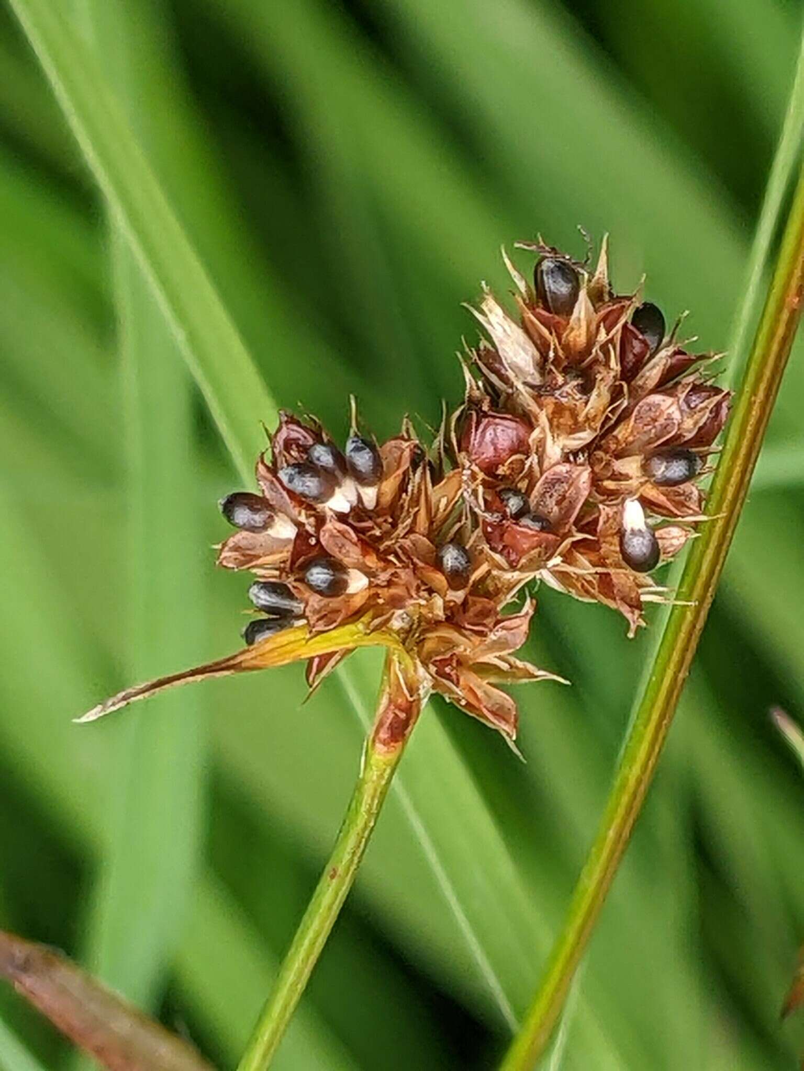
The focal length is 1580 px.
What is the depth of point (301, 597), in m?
0.03
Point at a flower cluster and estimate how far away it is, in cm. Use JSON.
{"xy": [481, 499], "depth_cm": 3.4}
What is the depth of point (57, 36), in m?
0.04
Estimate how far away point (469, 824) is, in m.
0.04
